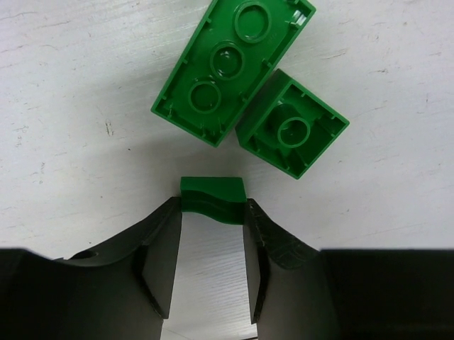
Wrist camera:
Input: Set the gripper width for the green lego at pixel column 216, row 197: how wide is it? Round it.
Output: 0.02 m
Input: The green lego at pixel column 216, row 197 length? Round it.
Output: 0.03 m
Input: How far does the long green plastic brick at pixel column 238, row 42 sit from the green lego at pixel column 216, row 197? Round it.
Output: 0.07 m
